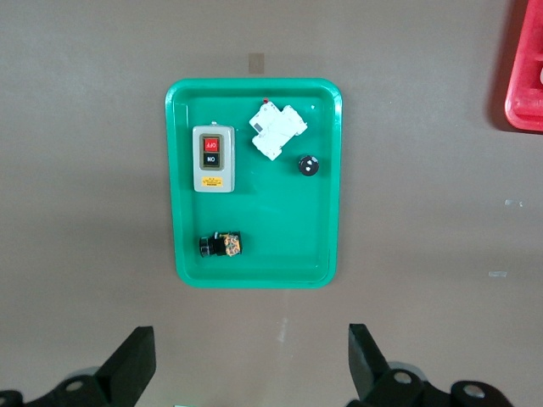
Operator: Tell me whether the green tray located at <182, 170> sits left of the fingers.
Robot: yes
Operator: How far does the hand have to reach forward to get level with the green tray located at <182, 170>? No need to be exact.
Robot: 35 centimetres
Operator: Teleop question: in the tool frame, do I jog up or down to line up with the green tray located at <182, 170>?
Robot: up
